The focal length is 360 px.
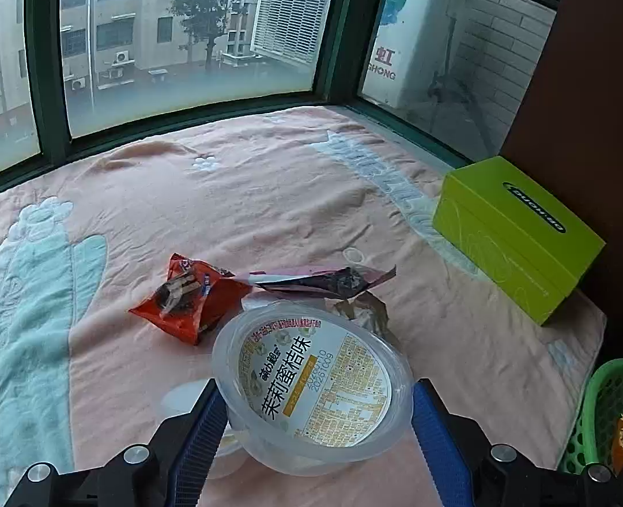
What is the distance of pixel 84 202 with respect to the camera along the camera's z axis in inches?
16.01

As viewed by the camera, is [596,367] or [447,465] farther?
[596,367]

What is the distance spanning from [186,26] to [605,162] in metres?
0.701

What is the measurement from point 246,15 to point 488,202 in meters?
0.565

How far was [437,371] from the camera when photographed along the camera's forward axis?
299mm

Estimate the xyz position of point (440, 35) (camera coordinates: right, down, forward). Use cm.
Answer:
(37.1, -65.9, 86.2)

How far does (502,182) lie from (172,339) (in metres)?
0.430

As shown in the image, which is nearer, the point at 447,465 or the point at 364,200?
the point at 447,465

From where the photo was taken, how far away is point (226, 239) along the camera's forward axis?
0.389 metres

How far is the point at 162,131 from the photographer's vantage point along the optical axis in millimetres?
579

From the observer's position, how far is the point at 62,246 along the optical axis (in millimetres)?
344

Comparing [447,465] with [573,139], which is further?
[573,139]

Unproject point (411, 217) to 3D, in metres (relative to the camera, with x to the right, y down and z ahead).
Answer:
(0.139, -0.053, 0.485)

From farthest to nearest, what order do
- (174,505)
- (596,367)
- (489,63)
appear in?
(489,63), (596,367), (174,505)

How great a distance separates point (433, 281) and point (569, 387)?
0.207 meters

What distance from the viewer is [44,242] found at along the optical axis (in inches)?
13.50

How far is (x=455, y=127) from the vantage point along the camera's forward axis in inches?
42.57

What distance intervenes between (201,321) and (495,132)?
1190 millimetres

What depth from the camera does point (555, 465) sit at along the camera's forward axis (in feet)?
0.748

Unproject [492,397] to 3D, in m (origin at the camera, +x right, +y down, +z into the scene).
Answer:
(0.171, 0.131, 0.283)

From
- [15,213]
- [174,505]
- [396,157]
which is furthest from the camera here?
[396,157]

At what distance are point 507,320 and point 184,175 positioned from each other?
1.519 ft

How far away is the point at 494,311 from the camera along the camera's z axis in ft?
1.208
